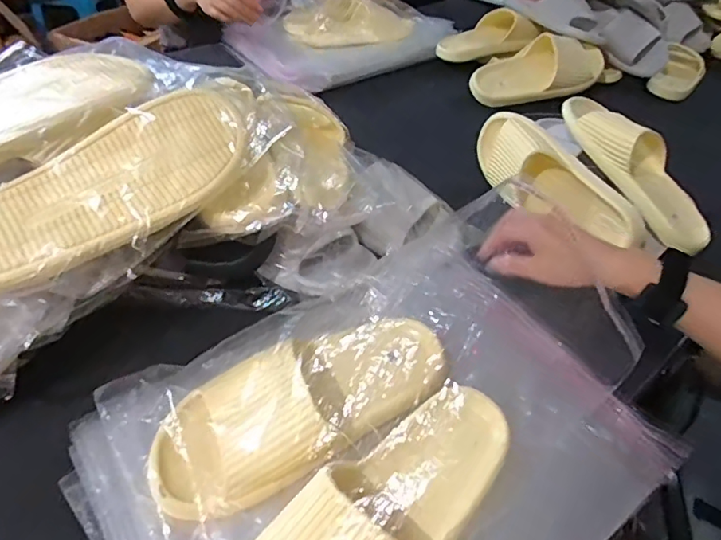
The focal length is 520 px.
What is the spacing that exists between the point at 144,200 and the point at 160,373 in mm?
145

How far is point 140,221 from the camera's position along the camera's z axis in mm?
444

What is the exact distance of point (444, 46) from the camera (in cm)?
98.8

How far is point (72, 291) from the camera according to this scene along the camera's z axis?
44.5cm

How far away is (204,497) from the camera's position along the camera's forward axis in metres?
0.391

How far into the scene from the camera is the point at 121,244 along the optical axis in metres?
0.443

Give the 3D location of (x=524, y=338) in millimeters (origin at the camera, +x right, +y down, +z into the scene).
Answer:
(164, 67, 510)

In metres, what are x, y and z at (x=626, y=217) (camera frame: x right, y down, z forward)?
(0.305, -0.060, 0.564)

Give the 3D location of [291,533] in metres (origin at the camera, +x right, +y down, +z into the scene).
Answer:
(-0.043, 0.169, 0.358)

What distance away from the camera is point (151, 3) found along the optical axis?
3.600ft

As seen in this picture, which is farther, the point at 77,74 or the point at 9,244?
the point at 77,74

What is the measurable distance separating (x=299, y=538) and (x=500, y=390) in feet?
0.677

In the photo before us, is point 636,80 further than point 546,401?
Yes

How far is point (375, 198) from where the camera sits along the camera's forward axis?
54.9 centimetres

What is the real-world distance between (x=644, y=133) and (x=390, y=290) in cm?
41.4

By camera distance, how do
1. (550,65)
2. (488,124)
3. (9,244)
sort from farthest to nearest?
1. (550,65)
2. (488,124)
3. (9,244)

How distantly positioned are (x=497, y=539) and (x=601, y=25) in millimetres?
948

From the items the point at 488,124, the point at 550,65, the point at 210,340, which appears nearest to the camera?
the point at 210,340

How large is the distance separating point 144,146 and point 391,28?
74.0cm

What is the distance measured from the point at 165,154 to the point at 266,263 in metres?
0.153

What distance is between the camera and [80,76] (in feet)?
1.609

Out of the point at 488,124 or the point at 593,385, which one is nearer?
the point at 593,385

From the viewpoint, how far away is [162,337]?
530 mm
